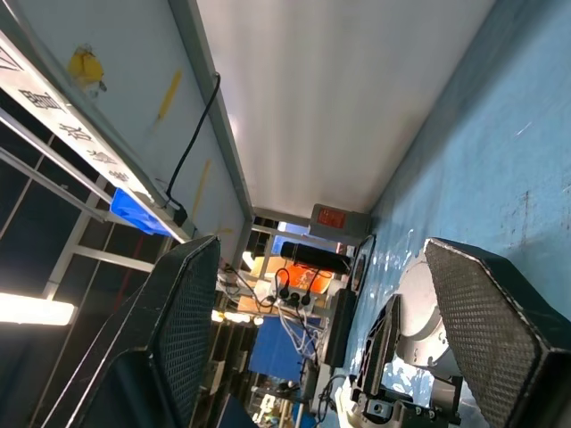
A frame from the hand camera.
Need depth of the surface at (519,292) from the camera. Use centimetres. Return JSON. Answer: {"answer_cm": 6.7}
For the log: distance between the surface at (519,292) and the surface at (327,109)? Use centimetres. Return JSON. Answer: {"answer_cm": 69.8}
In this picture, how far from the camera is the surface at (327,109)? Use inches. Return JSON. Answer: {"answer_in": 28.5}
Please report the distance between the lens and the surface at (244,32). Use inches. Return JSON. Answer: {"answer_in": 22.8}
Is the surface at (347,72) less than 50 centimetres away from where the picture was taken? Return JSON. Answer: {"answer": false}
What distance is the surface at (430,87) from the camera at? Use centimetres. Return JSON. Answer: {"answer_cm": 60.1}
